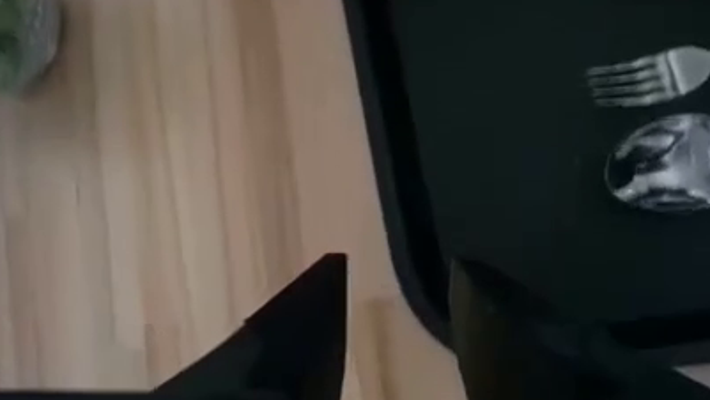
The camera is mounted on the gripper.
What's the distance from my viewpoint to the spot at pixel (539,377)?
~71 mm
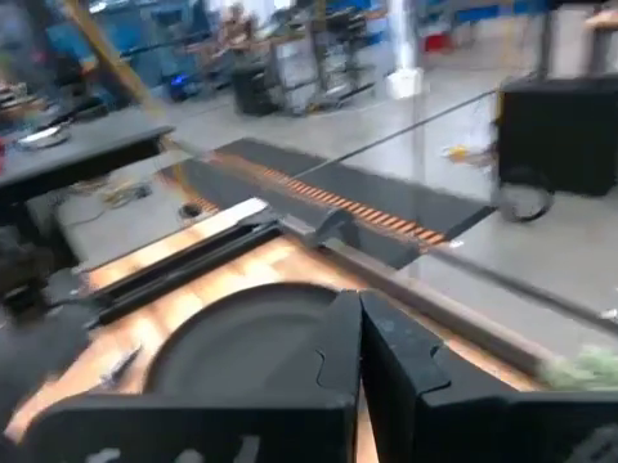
What's the distance from my viewpoint to the spot at pixel (256,172)?
~3408 mm
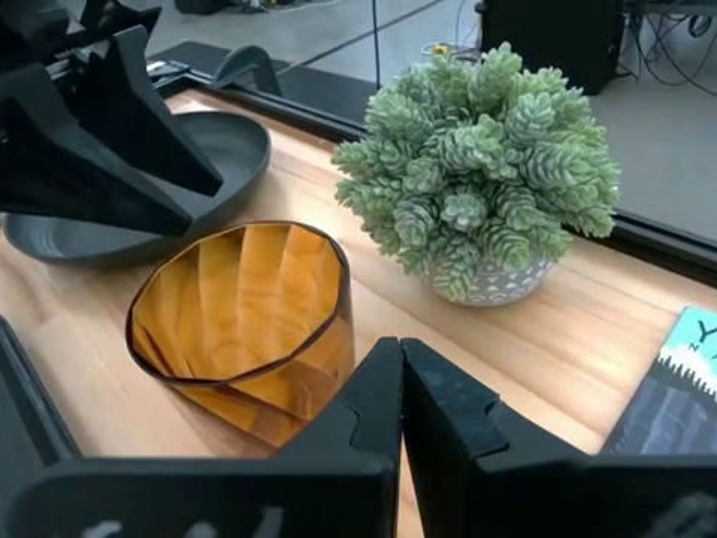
What's the distance from my viewpoint to the spot at pixel (317,102)?
~2669 mm
